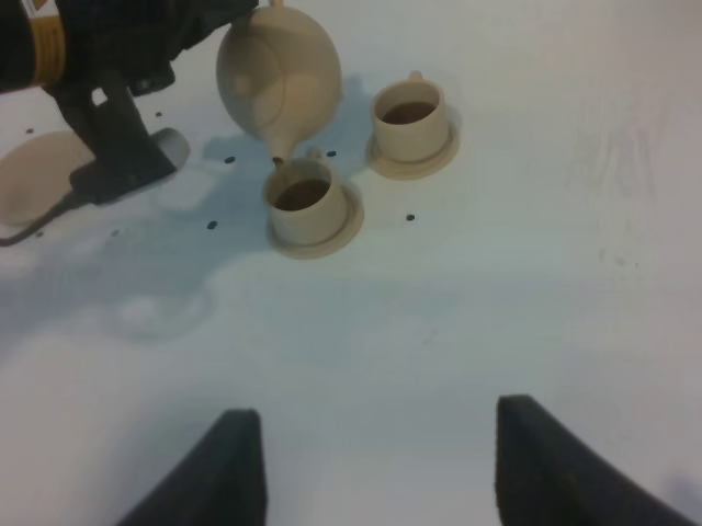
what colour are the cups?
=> beige
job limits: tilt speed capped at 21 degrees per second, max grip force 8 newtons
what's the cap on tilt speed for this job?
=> the tilt speed is capped at 21 degrees per second.
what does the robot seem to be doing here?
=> pouring a drink into a cup
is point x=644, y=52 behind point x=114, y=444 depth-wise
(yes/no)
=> Yes
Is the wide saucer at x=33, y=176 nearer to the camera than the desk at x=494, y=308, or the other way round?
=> The desk
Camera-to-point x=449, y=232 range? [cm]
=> Roughly 44.5 cm
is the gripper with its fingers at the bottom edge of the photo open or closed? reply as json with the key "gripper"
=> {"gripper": "open"}
